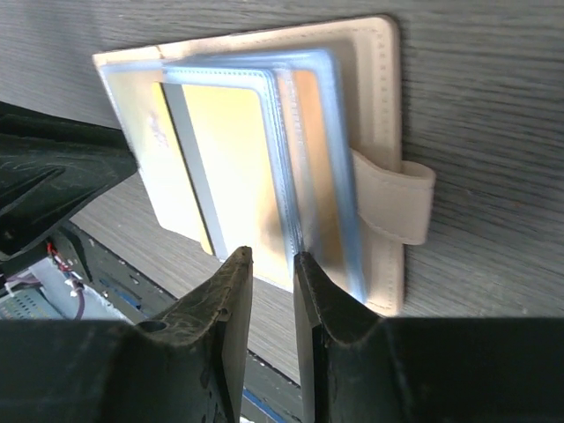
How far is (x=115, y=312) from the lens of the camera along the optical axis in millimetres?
445

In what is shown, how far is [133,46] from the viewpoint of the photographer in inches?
6.86

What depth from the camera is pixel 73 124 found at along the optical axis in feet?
0.647

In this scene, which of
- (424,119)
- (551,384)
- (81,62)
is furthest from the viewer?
(81,62)

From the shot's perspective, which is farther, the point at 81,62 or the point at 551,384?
the point at 81,62

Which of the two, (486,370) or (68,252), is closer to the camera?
(486,370)

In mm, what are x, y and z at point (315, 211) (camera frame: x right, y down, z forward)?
(12, 0, 135)

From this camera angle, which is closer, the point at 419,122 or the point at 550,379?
the point at 550,379

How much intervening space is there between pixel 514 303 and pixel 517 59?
7.1cm

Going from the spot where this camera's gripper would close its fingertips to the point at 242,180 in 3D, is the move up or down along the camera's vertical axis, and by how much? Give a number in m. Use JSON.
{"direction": "up", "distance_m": 0.030}

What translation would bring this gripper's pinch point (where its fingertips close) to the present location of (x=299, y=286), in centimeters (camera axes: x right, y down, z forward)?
(0.9, 0.6, -3.2)

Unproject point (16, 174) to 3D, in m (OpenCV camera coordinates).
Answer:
(-0.125, -0.018, 0.177)

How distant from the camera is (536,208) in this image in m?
0.098

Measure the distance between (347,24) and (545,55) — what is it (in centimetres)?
4.8

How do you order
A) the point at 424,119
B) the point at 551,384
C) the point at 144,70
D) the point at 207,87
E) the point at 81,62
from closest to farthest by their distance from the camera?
the point at 551,384 < the point at 424,119 < the point at 207,87 < the point at 144,70 < the point at 81,62

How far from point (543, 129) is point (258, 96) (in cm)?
7.9

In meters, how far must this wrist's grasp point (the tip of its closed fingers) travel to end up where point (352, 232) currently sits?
0.036

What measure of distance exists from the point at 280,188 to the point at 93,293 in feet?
1.418

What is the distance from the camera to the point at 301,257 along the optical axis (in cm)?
13.0

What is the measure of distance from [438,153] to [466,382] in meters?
0.087

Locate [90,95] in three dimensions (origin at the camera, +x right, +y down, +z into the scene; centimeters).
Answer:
(-11.5, -6.9, 22.6)

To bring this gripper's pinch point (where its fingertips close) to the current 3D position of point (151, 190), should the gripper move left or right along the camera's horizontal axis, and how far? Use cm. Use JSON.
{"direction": "left", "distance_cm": 7.0}

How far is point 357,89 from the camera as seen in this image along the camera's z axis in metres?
0.109

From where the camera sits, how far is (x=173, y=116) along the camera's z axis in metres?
0.163

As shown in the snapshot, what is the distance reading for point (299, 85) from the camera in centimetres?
11.4

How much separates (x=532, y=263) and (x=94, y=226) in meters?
0.347

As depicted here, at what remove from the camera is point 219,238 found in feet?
0.612
